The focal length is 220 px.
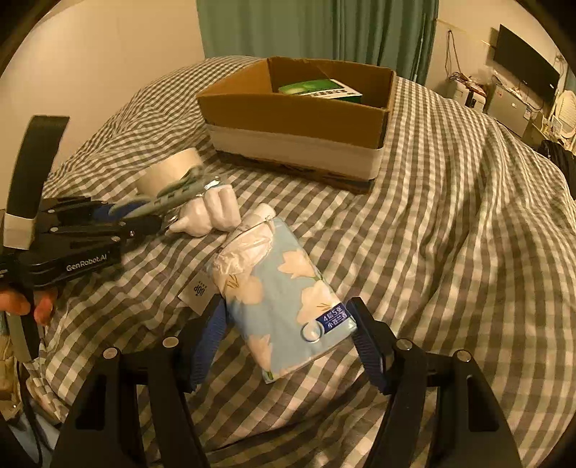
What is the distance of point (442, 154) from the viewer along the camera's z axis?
0.258 m

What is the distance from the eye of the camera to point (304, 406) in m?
0.125

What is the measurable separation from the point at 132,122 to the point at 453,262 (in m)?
0.589

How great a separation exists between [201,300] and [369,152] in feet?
0.644

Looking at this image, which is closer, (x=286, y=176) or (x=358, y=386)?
(x=358, y=386)

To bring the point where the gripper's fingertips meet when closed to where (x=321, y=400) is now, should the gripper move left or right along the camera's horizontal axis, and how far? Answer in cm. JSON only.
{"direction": "right", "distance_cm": 2.4}

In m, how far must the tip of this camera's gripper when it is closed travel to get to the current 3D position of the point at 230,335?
0.064

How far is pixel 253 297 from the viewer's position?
10.4 cm

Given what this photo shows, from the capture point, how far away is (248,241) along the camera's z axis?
11.5 cm

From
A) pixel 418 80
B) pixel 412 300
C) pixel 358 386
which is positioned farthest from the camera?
pixel 418 80

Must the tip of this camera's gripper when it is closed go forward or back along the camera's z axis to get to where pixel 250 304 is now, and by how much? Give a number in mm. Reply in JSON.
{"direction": "back", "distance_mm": 26}

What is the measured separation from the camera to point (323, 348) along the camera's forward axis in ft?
0.295

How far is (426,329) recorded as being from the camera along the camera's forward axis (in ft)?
0.439

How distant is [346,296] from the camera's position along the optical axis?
165 millimetres

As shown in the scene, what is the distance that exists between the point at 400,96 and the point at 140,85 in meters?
0.756

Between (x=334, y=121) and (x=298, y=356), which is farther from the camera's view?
(x=334, y=121)

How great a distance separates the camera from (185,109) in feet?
1.348

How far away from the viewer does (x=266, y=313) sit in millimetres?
101

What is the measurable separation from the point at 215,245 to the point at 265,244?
10.4 cm

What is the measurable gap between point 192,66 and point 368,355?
2.528 ft

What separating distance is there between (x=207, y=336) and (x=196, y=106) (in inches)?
20.41

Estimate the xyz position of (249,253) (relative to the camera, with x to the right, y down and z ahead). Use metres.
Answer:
(-0.019, 0.007, 0.112)

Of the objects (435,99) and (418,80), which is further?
(418,80)

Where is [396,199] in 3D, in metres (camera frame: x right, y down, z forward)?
(0.121, -0.045, 0.223)

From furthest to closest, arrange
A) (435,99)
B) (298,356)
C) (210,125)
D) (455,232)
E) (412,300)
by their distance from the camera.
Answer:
(435,99), (210,125), (455,232), (412,300), (298,356)

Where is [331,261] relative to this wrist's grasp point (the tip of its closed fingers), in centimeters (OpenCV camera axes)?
(3.7, -1.9, 5.6)

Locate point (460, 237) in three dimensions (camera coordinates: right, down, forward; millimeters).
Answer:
(178, -4, 177)
